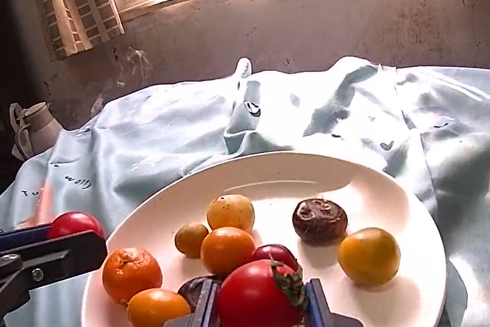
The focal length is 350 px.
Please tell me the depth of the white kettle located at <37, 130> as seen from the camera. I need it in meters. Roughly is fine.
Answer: Approximately 0.87 m.
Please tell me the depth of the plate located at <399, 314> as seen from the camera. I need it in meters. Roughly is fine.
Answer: Approximately 0.19 m.
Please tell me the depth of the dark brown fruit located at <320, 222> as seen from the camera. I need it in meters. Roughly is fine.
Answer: Approximately 0.25 m.
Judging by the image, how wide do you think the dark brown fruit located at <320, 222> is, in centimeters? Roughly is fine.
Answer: 4 cm or so.
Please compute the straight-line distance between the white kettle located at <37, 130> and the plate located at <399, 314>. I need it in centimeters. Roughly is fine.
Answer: About 106 cm.
